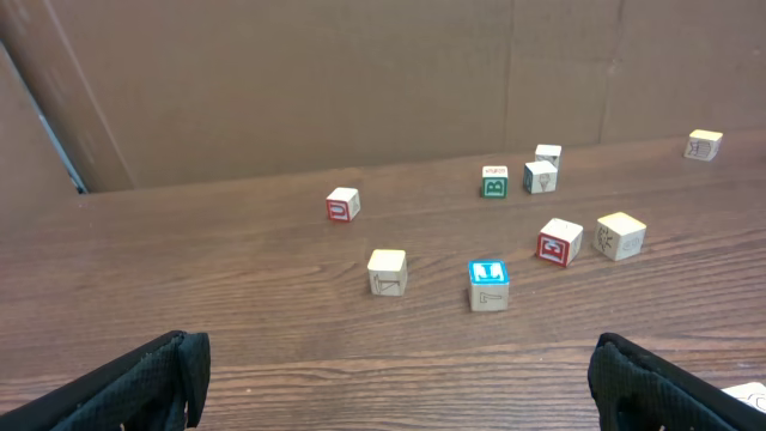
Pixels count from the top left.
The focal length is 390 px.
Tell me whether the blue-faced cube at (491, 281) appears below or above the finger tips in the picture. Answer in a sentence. The blue-faced cube at (491, 281) appears above the finger tips in the picture.
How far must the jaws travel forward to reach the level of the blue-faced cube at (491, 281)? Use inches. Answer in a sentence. The blue-faced cube at (491, 281) lies ahead of the gripper tips, along the gripper axis, by 7.3 in.
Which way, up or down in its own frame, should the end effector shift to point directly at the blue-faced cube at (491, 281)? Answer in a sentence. To aim directly at the blue-faced cube at (491, 281), the end effector must shift, in its own frame, down.
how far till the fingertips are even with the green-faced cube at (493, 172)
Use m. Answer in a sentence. In the pointing direction, the distance still to close between the jaws and the green-faced cube at (493, 172) is 0.381 m.
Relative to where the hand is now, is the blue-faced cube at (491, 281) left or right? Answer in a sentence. To reach the blue-faced cube at (491, 281), the hand has to go right.
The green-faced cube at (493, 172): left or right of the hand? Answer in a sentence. The green-faced cube at (493, 172) is positioned to the gripper's right.
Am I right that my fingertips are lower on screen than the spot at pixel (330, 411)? No.
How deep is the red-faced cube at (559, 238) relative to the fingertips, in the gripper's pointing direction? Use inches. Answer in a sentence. Along the tool axis, the red-faced cube at (559, 238) sits beyond the tool tip by 9.3 in.
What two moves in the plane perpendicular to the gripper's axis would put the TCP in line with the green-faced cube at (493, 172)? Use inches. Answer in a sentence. The alignment correction needed for the green-faced cube at (493, 172) in the end effector's frame is 5.3 in to the right and 3.5 in down.
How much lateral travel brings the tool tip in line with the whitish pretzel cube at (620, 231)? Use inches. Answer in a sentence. Lining my fingers up with the whitish pretzel cube at (620, 231) takes a sideways move of 8.4 in to the right.
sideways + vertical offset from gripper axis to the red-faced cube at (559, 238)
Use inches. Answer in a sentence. Aligning the claw with the red-faced cube at (559, 238) in gripper coordinates takes 6.2 in to the right and 3.9 in down.
